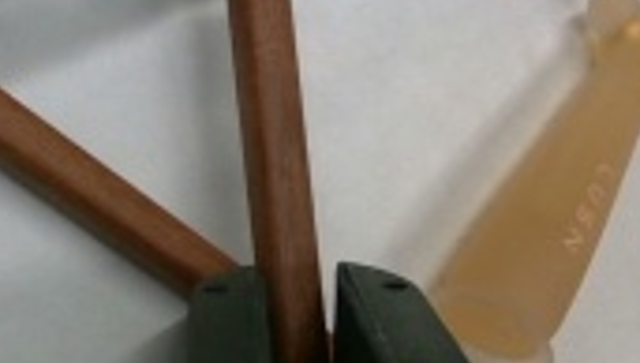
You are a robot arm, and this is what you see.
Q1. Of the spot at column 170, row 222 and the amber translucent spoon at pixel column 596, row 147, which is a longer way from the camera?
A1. I'd go with the amber translucent spoon at pixel column 596, row 147.

